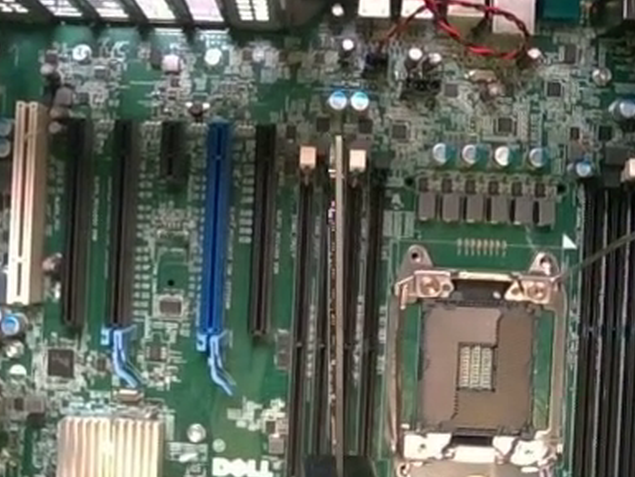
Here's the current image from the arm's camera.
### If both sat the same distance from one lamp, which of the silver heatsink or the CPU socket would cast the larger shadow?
The CPU socket.

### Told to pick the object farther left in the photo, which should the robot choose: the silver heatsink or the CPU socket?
The silver heatsink.

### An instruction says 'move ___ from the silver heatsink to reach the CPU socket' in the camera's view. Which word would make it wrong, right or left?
Left.

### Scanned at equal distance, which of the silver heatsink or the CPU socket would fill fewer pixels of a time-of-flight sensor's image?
The silver heatsink.

